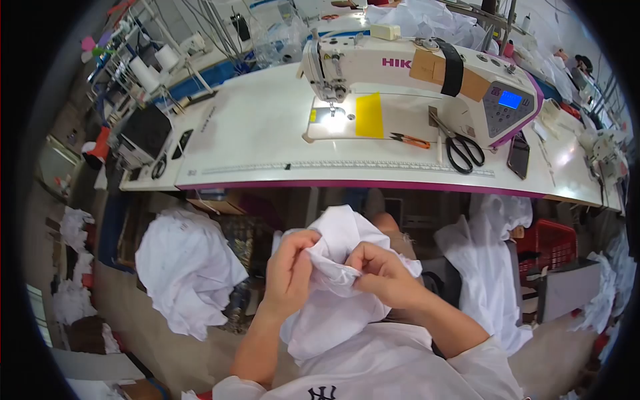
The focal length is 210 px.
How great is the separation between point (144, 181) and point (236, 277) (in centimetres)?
60.4

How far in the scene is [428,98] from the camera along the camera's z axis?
1.599 feet

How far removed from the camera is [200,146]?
0.592m

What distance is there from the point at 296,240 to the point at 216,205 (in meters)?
0.627

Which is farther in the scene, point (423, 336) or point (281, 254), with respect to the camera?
point (423, 336)

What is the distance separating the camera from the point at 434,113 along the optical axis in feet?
1.534

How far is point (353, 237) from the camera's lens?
12.98 inches

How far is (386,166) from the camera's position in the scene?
0.446 m

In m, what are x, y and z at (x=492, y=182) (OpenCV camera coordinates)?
(0.405, -0.063, 0.385)

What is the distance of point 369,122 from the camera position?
1.618ft

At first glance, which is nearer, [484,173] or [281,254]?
[281,254]

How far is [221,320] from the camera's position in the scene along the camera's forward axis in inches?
25.18

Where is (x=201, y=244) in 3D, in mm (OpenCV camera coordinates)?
(-502, 141, 688)

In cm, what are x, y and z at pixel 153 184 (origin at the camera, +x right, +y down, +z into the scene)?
(-71.9, -9.8, 60.8)

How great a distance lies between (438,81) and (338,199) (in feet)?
3.052

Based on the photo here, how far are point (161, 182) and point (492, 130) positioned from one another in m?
1.087

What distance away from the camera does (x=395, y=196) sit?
41.63 inches

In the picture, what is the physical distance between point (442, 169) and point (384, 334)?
39.4 centimetres

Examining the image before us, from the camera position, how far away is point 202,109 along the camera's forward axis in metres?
0.674

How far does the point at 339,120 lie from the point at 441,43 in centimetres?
33.5
